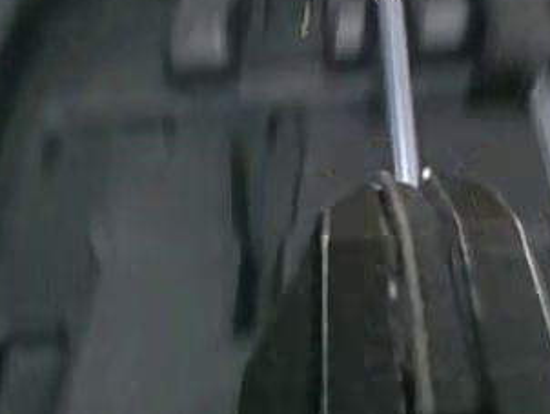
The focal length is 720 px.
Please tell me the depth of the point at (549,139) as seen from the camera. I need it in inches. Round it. 5 in.
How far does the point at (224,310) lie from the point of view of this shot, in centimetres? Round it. 11 cm.
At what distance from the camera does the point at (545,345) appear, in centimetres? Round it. 6 cm.
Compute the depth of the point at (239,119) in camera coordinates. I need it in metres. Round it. 0.15 m.
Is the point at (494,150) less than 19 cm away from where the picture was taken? Yep.
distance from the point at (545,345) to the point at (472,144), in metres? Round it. 0.07 m.
